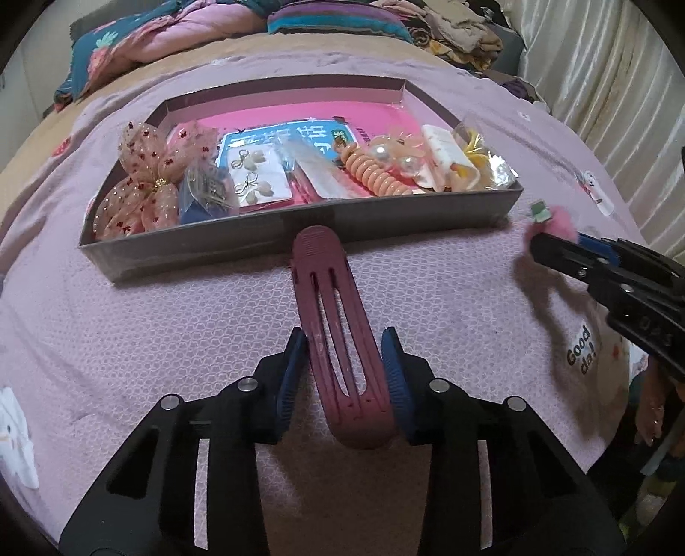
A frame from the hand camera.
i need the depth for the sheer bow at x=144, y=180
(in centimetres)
approximately 13.7 cm
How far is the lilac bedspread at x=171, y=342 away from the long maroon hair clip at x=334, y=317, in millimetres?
approximately 87 mm
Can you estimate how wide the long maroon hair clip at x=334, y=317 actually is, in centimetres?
approximately 2.8 cm
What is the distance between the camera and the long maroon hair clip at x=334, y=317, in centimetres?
approximately 12.0 cm
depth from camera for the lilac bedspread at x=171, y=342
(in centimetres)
approximately 11.3 cm
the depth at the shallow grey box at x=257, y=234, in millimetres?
approximately 129 mm
